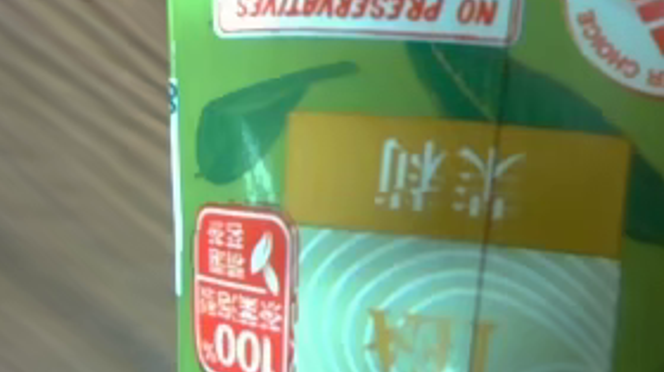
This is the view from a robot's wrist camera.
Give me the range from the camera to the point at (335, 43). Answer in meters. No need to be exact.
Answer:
0.06 meters
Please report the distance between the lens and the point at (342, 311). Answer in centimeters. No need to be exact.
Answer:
6 centimeters
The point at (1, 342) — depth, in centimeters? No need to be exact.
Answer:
18 centimeters
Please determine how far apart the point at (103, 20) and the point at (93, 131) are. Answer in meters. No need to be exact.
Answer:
0.02 meters
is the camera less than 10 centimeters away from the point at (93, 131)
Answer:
no
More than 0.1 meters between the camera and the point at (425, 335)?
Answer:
no
